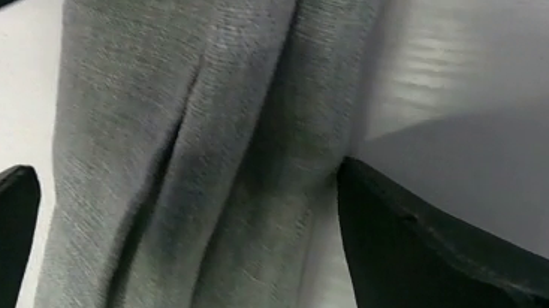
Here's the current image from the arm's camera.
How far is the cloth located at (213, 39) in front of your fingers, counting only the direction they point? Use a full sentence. Along where the gripper points, the separation between its tips and the cloth located at (213, 39) is 0.6 in.
